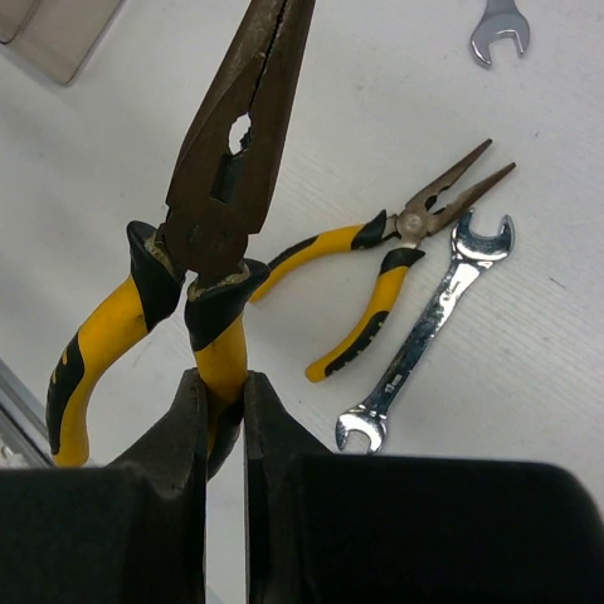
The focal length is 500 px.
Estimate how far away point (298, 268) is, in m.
0.307
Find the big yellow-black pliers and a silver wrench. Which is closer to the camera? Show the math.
Big yellow-black pliers: at (228, 176), depth ≈ 10.0 cm
Silver wrench: at (425, 337), depth ≈ 27.5 cm
Compare the depths: 10.0 < 27.5
Closer: big yellow-black pliers
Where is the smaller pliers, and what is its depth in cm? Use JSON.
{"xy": [385, 295], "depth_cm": 27.5}
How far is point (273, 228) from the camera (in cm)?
31.4
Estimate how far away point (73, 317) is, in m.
0.365
